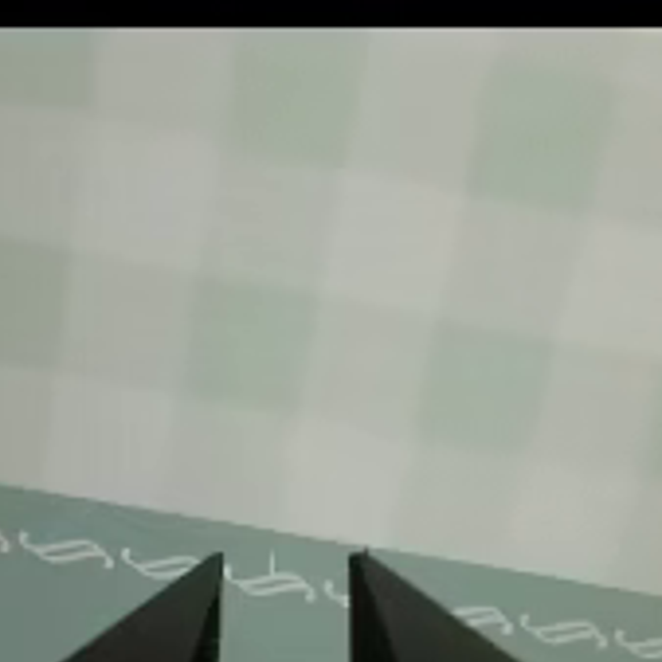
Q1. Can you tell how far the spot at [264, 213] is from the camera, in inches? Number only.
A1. 11.5

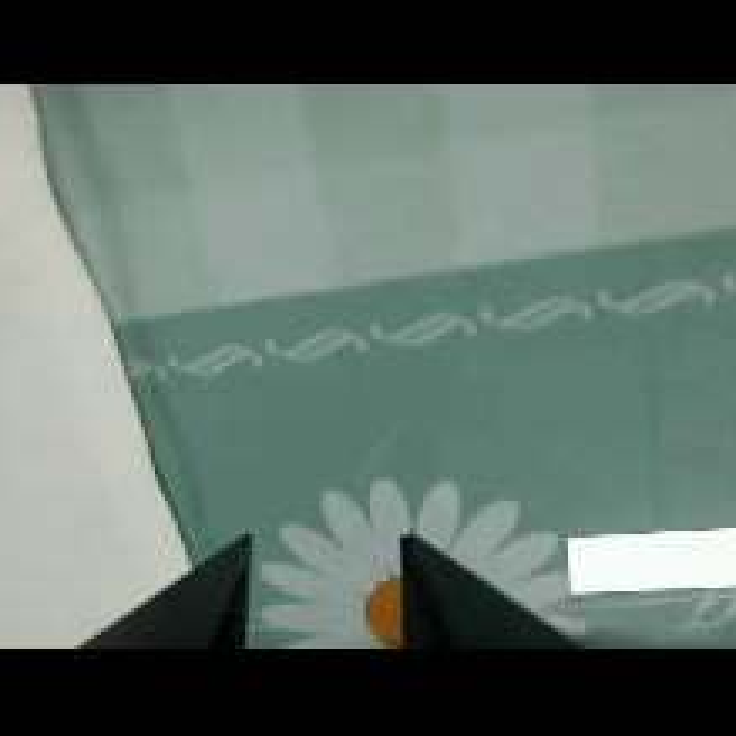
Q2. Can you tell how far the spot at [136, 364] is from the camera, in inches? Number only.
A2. 10.4

